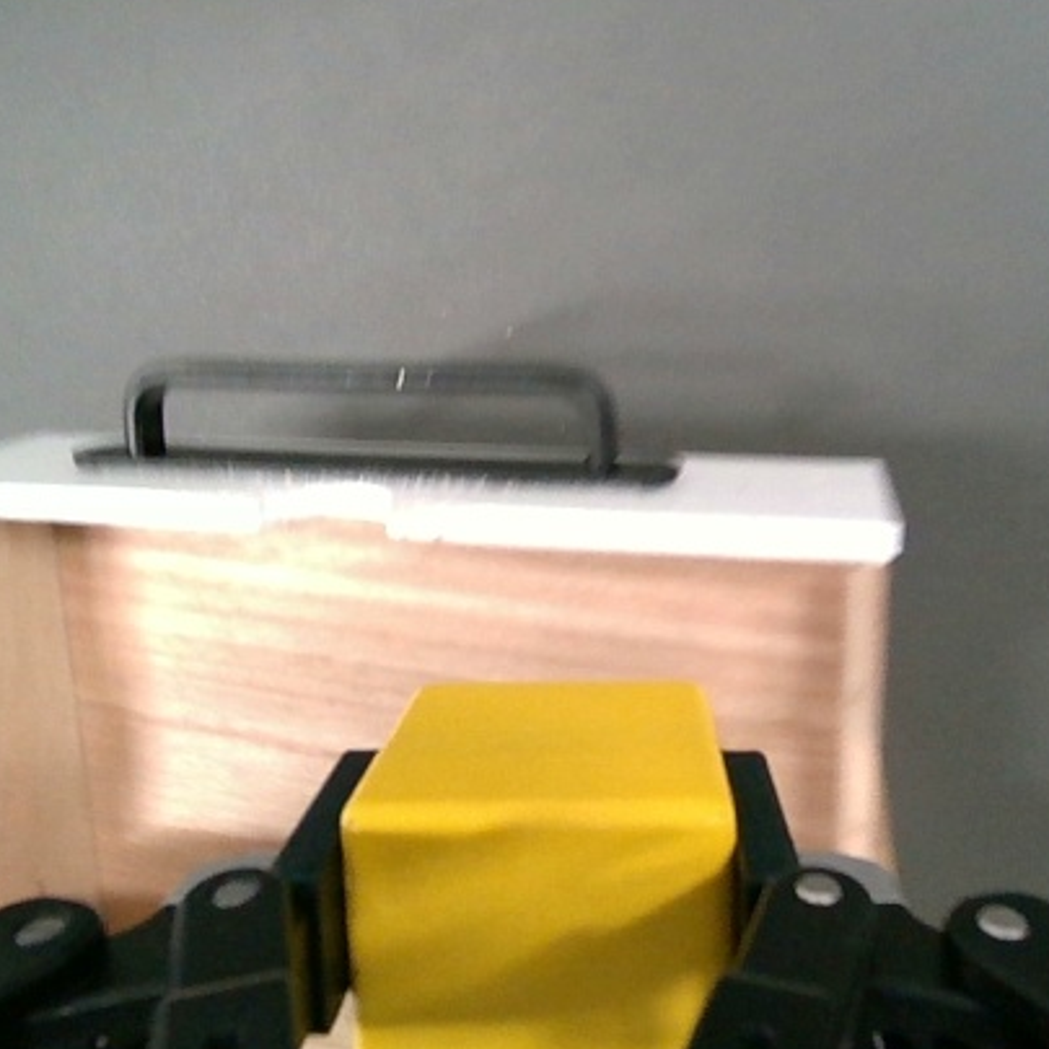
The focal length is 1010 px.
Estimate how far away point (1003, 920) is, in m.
0.106
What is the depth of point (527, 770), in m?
0.133
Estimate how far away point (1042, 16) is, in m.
0.385
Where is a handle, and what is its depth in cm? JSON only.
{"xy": [444, 374], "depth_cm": 43.5}
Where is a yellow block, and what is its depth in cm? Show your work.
Position in the image: (542, 827)
Edges: (345, 881), (731, 881)
Apparent size = 731 - 345 = 386 px
Real size ≈ 4.7 cm
Distance from the camera = focal length * real size / apparent size = 1010 * 4.7 / 386 = 12.3 cm
